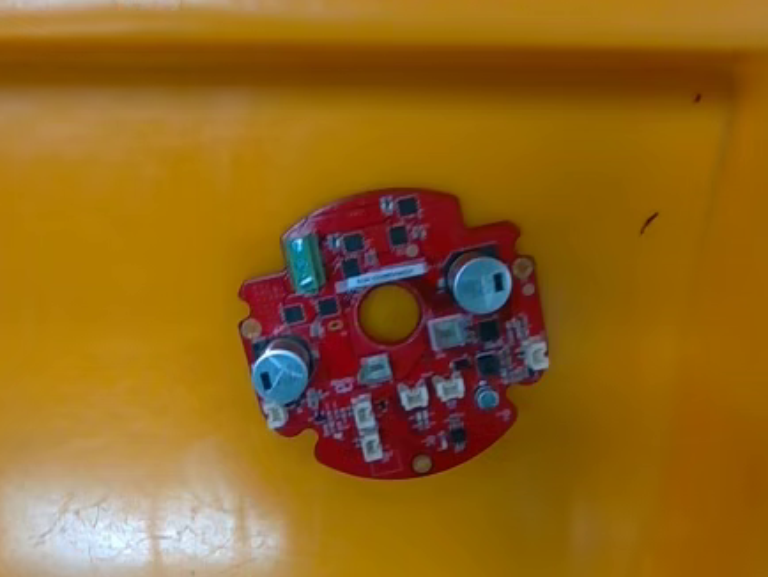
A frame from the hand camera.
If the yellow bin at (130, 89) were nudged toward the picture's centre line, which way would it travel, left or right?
right
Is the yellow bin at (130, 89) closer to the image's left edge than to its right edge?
yes
